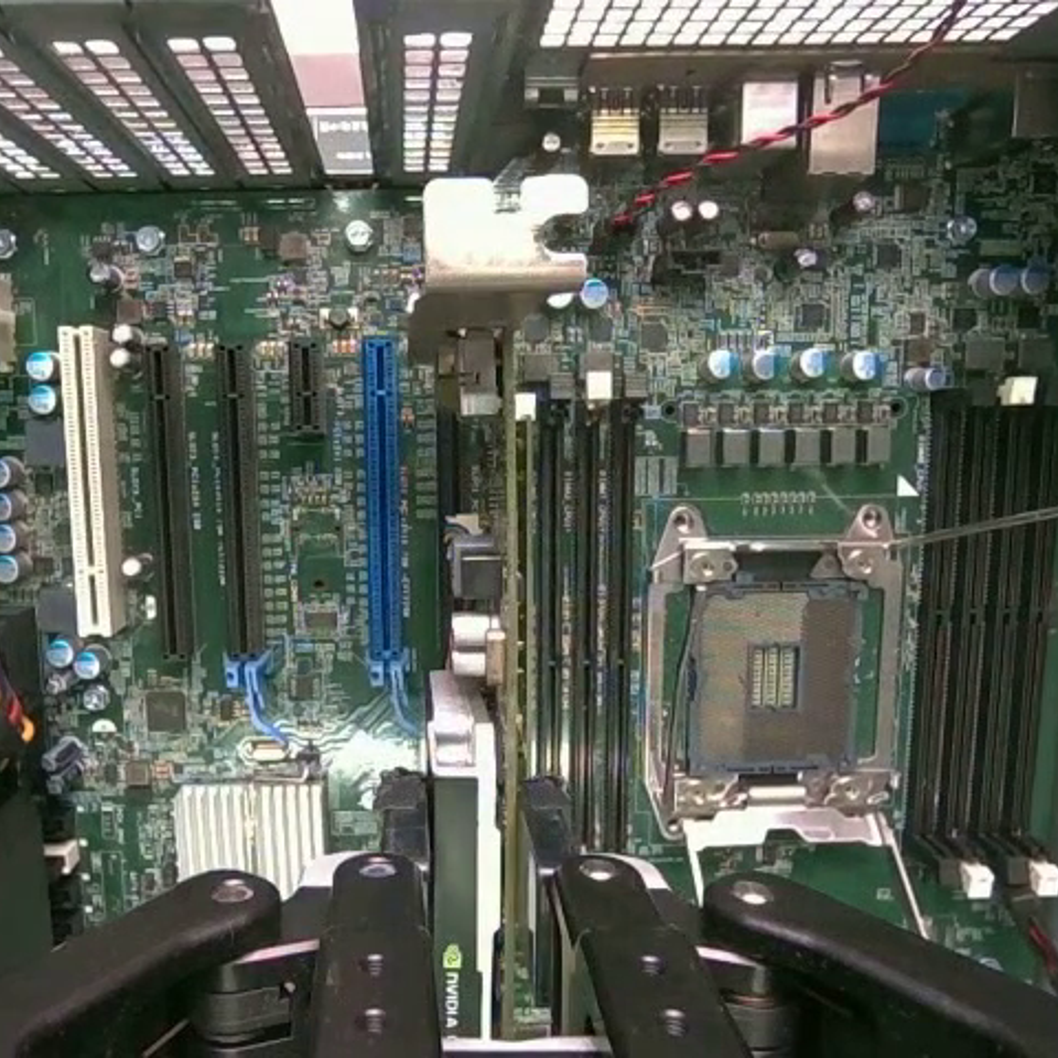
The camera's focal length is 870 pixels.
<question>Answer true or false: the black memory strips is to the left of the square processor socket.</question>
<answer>true</answer>
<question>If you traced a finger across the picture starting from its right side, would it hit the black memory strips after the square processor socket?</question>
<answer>yes</answer>
